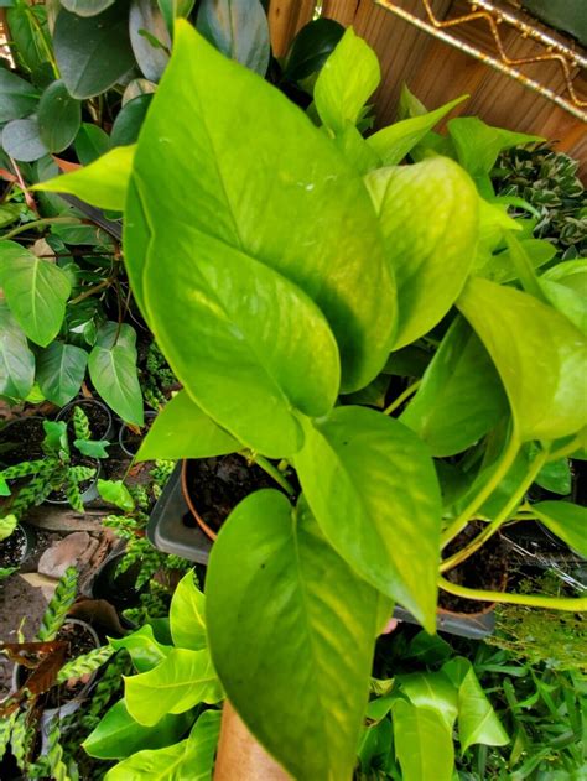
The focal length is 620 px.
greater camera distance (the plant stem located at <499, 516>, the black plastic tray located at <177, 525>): The black plastic tray
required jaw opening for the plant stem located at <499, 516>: 0.5 cm
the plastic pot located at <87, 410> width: 8.3 cm
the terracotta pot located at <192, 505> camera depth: 40.5 cm
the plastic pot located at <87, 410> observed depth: 98.2 cm
